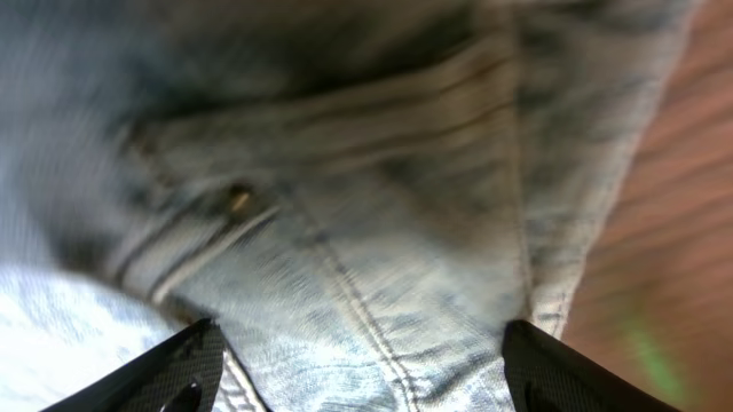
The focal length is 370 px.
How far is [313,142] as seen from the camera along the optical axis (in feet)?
0.224

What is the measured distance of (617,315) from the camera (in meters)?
0.103

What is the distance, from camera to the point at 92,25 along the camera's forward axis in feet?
0.185

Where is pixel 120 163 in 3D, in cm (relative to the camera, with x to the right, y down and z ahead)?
(-4.7, -0.8, 7.1)

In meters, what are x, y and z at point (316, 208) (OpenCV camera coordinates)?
(-0.010, 0.001, 0.077)

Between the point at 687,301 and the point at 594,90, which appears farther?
the point at 687,301

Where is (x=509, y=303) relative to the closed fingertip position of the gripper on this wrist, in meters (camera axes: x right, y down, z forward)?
(0.038, -0.009, 0.002)

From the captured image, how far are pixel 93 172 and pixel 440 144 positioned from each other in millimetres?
68

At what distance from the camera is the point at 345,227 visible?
0.080m

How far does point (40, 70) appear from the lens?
6.1cm

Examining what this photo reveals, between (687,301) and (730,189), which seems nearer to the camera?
(730,189)

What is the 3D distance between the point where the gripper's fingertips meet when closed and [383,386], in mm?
28

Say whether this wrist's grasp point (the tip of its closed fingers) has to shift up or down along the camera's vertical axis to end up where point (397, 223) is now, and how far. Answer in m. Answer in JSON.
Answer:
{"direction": "up", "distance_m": 0.031}

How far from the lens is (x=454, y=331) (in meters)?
0.101

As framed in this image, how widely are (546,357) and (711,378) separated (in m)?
0.098

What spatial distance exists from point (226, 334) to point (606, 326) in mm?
107

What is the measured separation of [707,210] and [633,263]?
1.9 cm

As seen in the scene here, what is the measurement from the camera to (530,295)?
3.76 inches

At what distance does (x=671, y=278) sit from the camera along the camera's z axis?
3.67 inches

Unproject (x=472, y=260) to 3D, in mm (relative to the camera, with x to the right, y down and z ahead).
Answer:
(26, 13, 87)

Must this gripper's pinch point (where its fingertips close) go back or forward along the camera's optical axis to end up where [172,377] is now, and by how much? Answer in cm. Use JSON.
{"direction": "back", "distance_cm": 2.4}

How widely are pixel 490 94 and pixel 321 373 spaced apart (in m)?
0.090

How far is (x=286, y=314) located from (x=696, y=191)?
0.315ft

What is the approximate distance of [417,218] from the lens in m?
0.079

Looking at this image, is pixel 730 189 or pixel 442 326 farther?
pixel 442 326
